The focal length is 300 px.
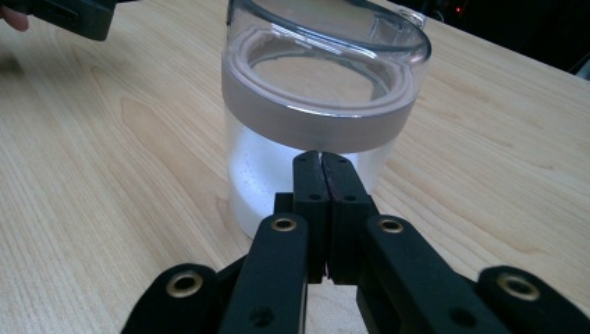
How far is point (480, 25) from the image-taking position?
1397mm

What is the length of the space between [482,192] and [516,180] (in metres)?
0.039

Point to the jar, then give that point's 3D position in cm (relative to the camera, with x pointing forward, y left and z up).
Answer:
(313, 131), at (11.1, -0.7, 1.3)

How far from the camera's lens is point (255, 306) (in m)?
0.050

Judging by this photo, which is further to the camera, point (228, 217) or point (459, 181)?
point (459, 181)

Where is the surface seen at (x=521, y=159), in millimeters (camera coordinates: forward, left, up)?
(246, -186, 6)

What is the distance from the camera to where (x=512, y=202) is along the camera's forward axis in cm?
21.0

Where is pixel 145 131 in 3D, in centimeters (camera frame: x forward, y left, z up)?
(21.2, 10.5, 2.5)

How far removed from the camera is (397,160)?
0.737ft

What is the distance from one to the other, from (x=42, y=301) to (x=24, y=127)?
13.1 cm

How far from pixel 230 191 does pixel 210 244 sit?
0.102ft

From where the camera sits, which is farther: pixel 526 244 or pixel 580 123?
pixel 580 123

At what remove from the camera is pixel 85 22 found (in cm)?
21.9

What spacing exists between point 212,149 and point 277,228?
0.149 metres

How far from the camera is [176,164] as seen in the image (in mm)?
194

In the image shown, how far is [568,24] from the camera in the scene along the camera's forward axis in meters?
1.239

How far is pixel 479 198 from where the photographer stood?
0.683 ft

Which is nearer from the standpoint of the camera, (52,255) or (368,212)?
(368,212)
